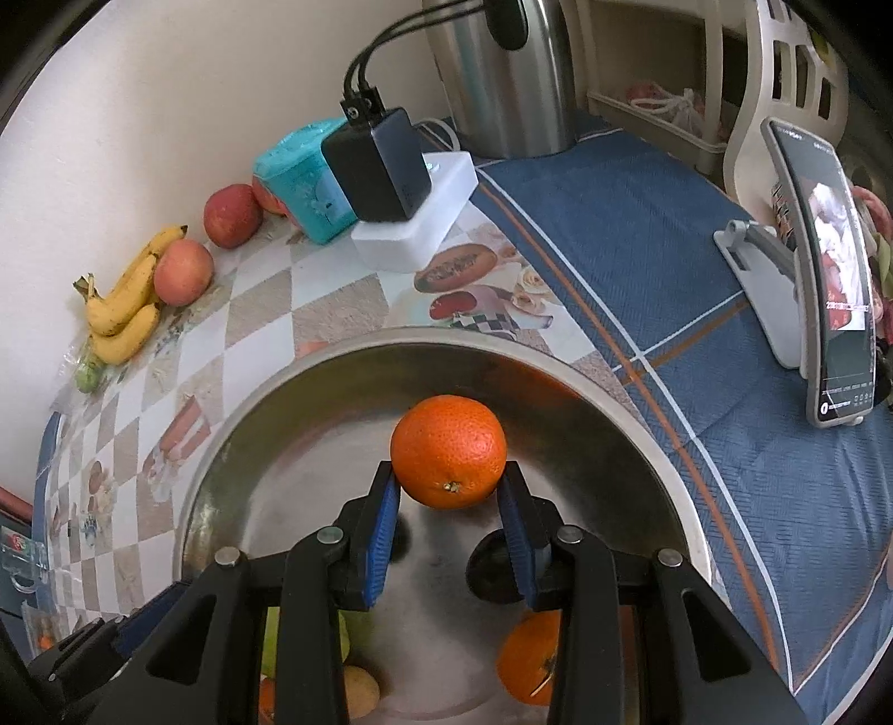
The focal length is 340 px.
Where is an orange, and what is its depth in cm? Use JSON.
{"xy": [448, 450], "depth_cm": 9.9}
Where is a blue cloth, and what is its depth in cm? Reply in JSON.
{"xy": [642, 235], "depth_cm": 18.1}
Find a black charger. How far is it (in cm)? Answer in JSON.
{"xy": [377, 165], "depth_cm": 15.2}
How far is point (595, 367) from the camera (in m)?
0.15
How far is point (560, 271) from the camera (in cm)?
18.1
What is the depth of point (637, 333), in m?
0.15
